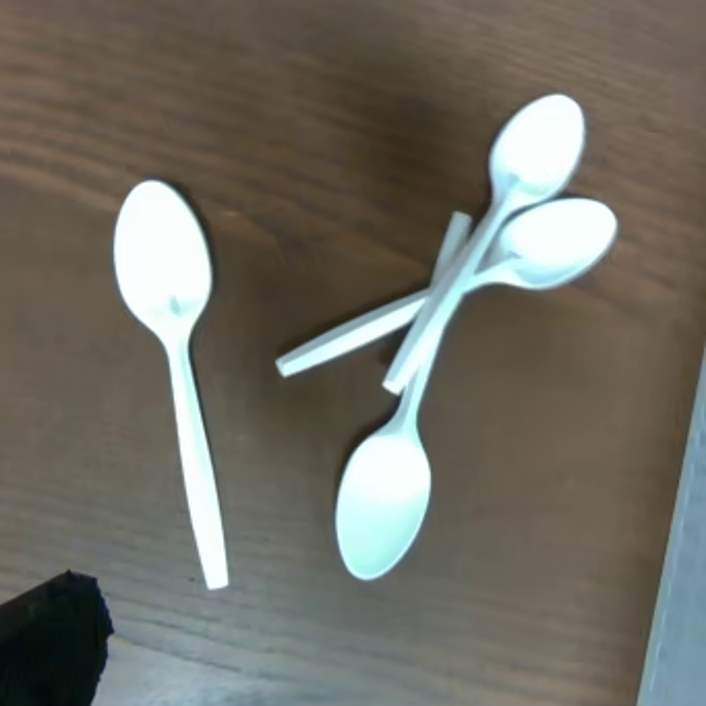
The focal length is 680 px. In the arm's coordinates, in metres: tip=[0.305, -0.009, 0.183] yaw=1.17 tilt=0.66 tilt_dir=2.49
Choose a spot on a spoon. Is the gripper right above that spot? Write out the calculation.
Spoon: at (162, 255)
Where the gripper would land: (321, 534)
Error right in the picture ≈ -0.070 m
Error up in the picture ≈ 0.114 m
Picture right, in the arm's axes = (cos(yaw), sin(yaw)) = (cos(1.17), sin(1.17)) = (0.390, 0.921)
Picture up, in the arm's axes = (-sin(yaw), cos(yaw)) = (-0.921, 0.390)
Move = error right × picture right + error up × picture up = -0.070 × (0.390, 0.921) + 0.114 × (-0.921, 0.390) = (-0.132, -0.020) m
Goal = tip + move = (0.305, -0.009) + (-0.132, -0.020) = (0.173, -0.029) m
Distance to move = √((-0.132)² + (-0.020)²) = 0.134 m
Lined up (within 0.02 m)? 0.134 ≥ 0.02, so no
